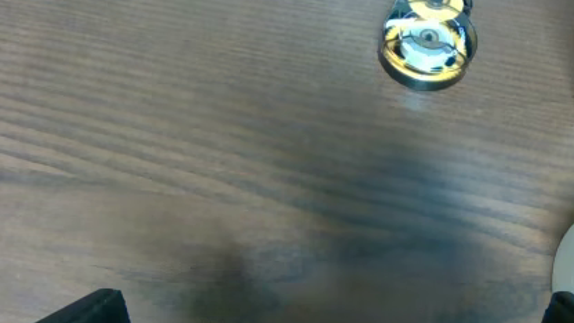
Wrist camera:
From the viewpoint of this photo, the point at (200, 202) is 7.5 inches away.
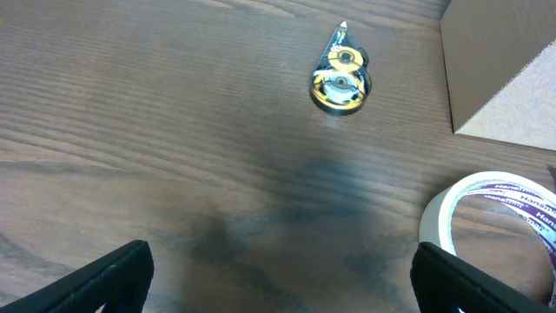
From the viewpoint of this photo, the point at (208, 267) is 6.5 inches away.
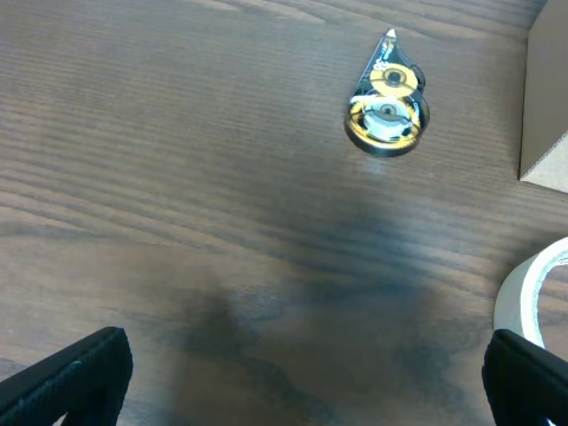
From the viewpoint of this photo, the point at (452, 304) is 6.9 inches away.
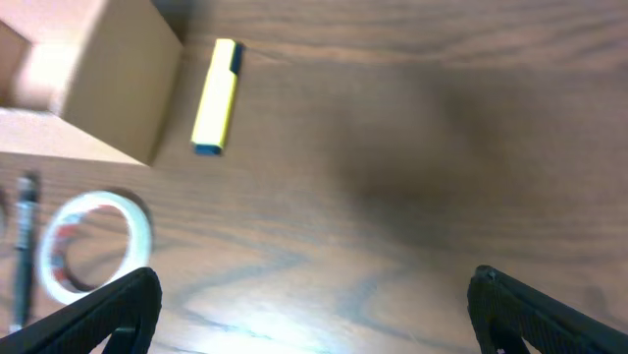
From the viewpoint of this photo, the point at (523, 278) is 9.2 inches away.
